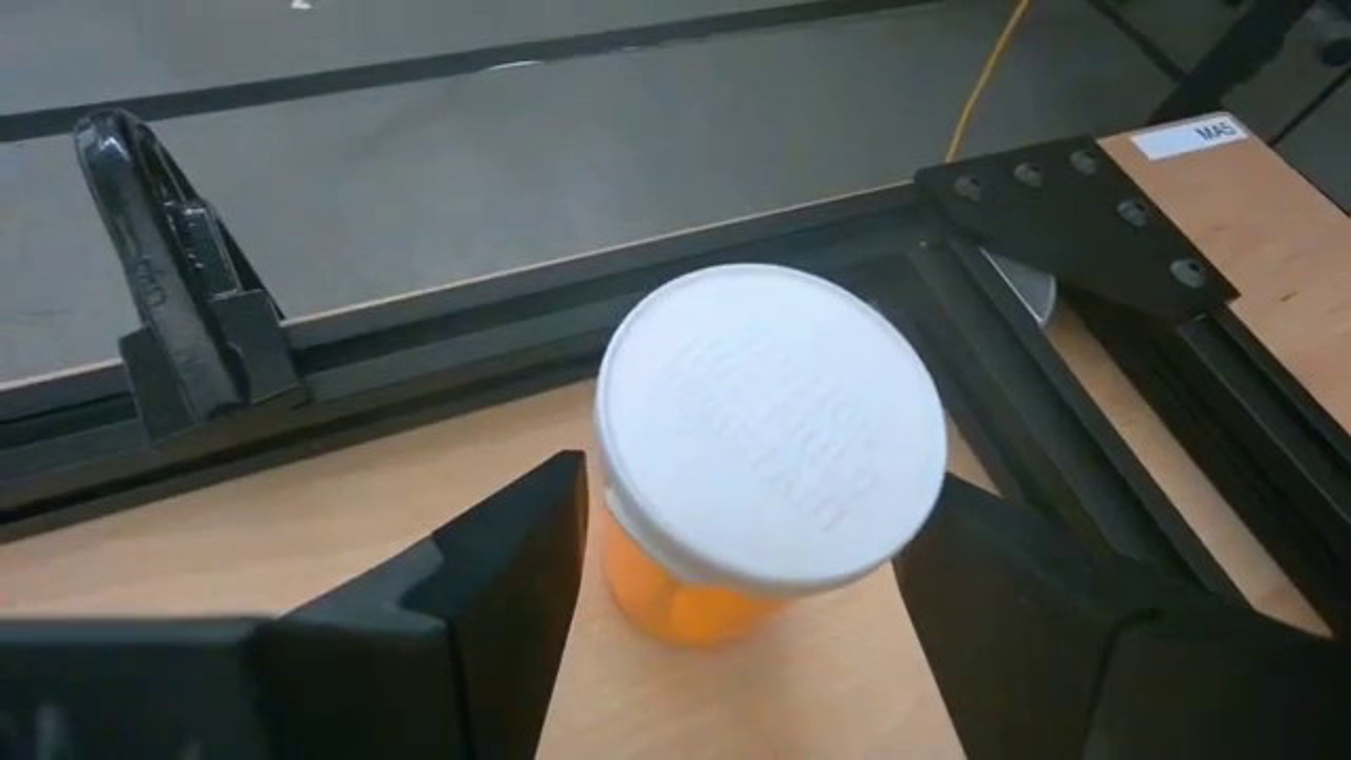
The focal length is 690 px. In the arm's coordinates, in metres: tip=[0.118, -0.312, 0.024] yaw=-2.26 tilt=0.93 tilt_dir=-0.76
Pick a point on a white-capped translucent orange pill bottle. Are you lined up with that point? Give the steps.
White-capped translucent orange pill bottle: at (767, 469)
Spot straight below the gripper: (739, 494)
Error right in the image ≈ -0.003 m
Error up in the image ≈ -0.010 m (measured in the arm's xy plane; from this camera angle, the point appears above the landing spot)
Image right, in the arm's axes = (cos(yaw), sin(yaw)) = (cos(-2.26), sin(-2.26)) = (-0.636, -0.772)
Image up, in the arm's axes = (-sin(yaw), cos(yaw)) = (0.772, -0.636)
Move = error right * image right + error up * image up = -0.003 * (-0.636, -0.772) + (-0.010) * (0.772, -0.636) = (-0.006, 0.009) m
New position = tip + move = (0.118, -0.312) + (-0.006, 0.009) = (0.112, -0.303) m
Length of the move = sqrt((-0.006)^2 + 0.009^2) = 0.011 m
Lined up (within 0.02 m)? 0.011 < 0.02, so yes
